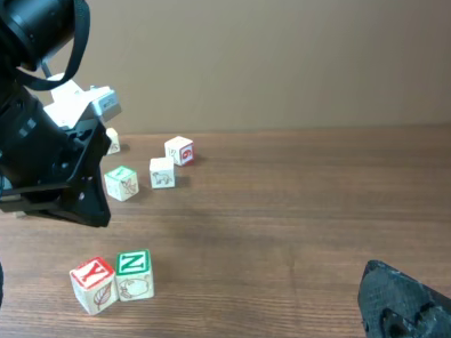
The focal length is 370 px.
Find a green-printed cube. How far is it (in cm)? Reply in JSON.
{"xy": [135, 279], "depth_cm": 31.8}
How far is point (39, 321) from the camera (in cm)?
31.2
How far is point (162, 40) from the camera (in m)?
0.590
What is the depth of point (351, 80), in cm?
59.2
